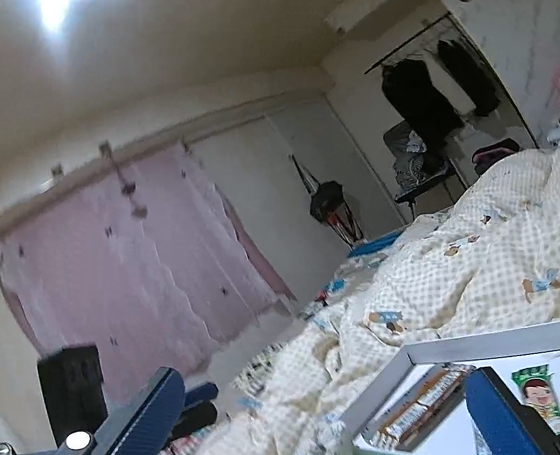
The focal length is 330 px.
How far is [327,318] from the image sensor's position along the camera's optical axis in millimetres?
734

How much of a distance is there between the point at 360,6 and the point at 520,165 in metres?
1.766

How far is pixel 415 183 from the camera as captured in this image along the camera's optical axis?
231.7 cm

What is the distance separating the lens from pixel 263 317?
1904 mm

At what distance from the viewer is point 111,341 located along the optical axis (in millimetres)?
1422

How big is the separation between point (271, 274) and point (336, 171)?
1.176m

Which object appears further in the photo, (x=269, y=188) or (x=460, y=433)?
(x=269, y=188)

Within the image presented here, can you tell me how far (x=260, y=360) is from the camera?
1316 mm

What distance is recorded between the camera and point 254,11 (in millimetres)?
1670

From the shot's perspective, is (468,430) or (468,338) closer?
(468,430)

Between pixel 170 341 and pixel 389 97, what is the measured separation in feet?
7.195

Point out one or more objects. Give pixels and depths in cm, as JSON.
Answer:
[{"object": "box", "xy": [491, 338], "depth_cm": 31.6}, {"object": "pink curtain", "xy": [139, 254], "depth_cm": 165.6}, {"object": "green cartoon packet", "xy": [542, 397], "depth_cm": 19.4}]

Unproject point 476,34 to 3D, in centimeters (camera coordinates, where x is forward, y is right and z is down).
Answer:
(151.9, 111.7, -124.3)

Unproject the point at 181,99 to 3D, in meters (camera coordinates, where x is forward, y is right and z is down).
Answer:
(1.977, -0.646, -0.830)

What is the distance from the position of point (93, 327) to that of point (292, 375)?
1.276m

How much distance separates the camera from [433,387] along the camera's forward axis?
0.305 m

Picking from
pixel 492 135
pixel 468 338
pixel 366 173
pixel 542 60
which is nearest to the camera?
pixel 468 338

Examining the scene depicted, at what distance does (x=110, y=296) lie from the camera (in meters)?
1.500
